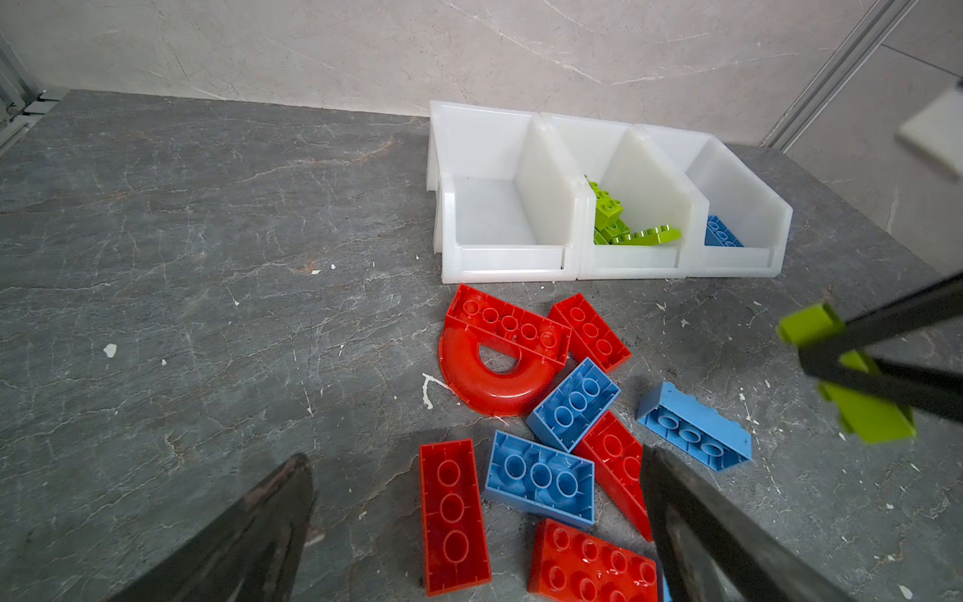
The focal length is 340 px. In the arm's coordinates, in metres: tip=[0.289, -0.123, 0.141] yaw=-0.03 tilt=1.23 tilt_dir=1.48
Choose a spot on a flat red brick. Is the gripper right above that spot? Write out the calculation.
Flat red brick: pixel (453, 515)
Where the gripper would land: (442, 548)
Gap right in the image: about 0.005 m
Gap up in the image: about 0.014 m
Image right, in the arm's axes = (cos(yaw), sin(yaw)) = (cos(-0.03), sin(-0.03)) = (1.000, -0.030)
Image up, in the arm's axes = (-sin(yaw), cos(yaw)) = (0.030, 1.000)
Move = gap right * image right + gap up * image up = 0.005 * (1.000, -0.030) + 0.014 * (0.030, 1.000) = (0.005, 0.014) m
Goal = tip + move = (0.289, -0.123) + (0.005, 0.014) = (0.294, -0.109) m
Length of the move = sqrt(0.005^2 + 0.014^2) = 0.015 m
Lined up (within 0.02 m)? 0.015 < 0.02, so yes
